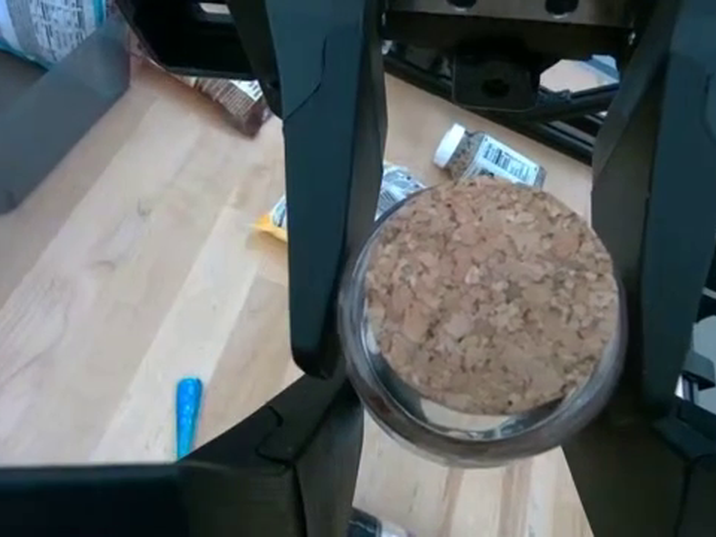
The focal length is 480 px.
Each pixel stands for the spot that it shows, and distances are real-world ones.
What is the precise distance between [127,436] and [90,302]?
0.10m

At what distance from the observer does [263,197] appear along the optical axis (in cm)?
42.4

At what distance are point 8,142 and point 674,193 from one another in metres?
0.38

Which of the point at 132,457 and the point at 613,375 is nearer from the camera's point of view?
the point at 613,375

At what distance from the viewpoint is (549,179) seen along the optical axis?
20.73 inches

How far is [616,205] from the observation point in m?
0.08

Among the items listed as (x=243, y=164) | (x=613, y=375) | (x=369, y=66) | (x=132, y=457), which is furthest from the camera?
(x=243, y=164)

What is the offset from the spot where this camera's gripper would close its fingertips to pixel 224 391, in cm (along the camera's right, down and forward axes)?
(-11.4, 6.6, 23.9)

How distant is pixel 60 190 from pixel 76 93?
0.237 ft

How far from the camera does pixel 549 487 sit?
1.214ft

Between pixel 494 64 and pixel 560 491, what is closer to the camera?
pixel 494 64

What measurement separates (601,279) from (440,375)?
0.02 metres

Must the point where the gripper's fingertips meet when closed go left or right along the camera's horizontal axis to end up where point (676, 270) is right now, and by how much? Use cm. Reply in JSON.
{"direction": "right", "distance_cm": 2.1}

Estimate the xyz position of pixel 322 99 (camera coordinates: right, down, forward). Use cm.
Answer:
(-0.5, -2.6, 7.4)

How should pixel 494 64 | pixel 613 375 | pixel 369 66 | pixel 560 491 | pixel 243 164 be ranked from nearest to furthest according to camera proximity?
pixel 613 375, pixel 369 66, pixel 494 64, pixel 560 491, pixel 243 164

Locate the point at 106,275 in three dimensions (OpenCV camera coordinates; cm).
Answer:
(-17.9, 0.5, 36.4)

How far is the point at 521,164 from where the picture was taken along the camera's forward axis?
46.2cm

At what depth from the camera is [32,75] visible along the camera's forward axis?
422mm

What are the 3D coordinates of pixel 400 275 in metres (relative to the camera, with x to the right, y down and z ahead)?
(0.005, 0.001, 0.059)

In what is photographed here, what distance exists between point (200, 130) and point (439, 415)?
0.43 metres

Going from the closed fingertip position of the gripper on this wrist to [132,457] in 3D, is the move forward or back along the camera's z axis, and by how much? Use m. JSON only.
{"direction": "forward", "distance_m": 0.209}

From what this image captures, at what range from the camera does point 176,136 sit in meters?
0.43

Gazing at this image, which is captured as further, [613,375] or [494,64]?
[494,64]

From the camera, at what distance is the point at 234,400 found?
0.34m

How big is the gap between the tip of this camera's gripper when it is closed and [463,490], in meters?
0.29

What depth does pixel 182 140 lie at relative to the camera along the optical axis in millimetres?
430

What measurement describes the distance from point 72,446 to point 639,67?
0.35m
